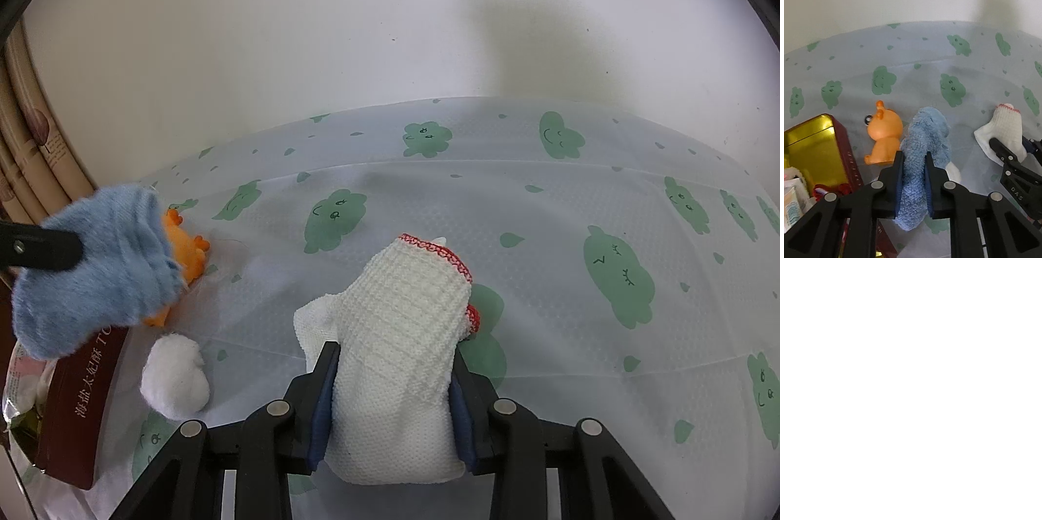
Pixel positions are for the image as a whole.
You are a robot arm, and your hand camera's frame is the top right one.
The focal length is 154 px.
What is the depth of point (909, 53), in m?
0.28
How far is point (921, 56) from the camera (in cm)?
28.1
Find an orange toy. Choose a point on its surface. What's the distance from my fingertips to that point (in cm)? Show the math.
Where the fingertips would meet: at (912, 153), depth ≈ 13.1 cm
Orange toy: at (885, 134), depth ≈ 18.3 cm
Ahead = object depth − fingertip depth = 18.3 − 13.1 = 5.2 cm
Right of the fingertips ≈ -3.3 cm
Down from the fingertips ≈ -0.9 cm
Distance = √(ahead² + right² + down²) = √(5.2² + (-3.3)² + (-0.9)²) = 6.2 cm
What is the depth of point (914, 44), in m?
0.29
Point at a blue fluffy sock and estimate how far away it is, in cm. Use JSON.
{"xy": [924, 139], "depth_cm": 12.6}
